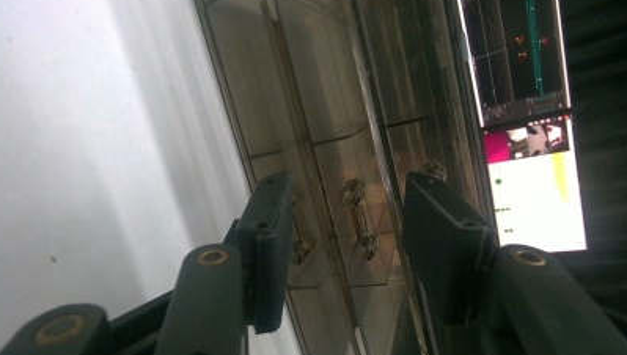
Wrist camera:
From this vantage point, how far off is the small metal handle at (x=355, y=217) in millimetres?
146
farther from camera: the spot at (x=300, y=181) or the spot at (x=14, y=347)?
spot at (x=300, y=181)
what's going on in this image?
A black two-finger gripper is in front of glossy, drawer-like panels with small handles, with a white surface on the left and a lit screen on the right.
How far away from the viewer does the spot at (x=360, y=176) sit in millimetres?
147
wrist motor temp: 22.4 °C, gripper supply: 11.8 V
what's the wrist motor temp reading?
22.4 °C
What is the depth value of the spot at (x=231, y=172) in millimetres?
158
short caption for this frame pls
Gripper facing shiny drawer-like panels with handles
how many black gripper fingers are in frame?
There are two black gripper fingers in frame.
